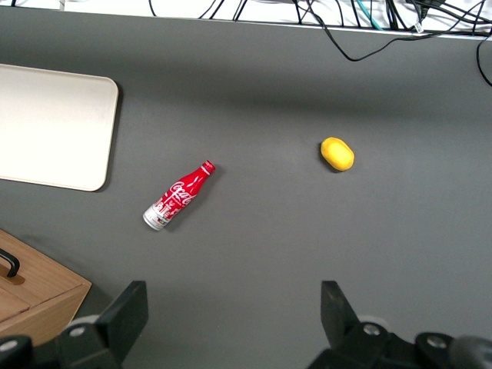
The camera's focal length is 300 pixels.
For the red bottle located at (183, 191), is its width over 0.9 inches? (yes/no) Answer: Yes.
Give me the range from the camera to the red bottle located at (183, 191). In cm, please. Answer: Roughly 65.6 centimetres.
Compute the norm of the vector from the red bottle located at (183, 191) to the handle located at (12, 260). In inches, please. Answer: Roughly 13.8 inches.
